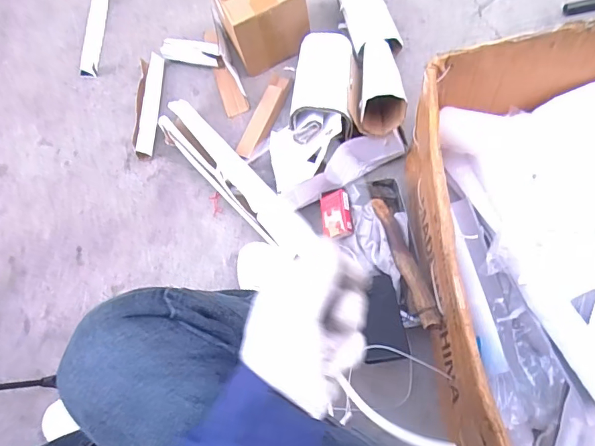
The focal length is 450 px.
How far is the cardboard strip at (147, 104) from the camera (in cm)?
106.6
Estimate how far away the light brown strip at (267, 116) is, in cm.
102.2
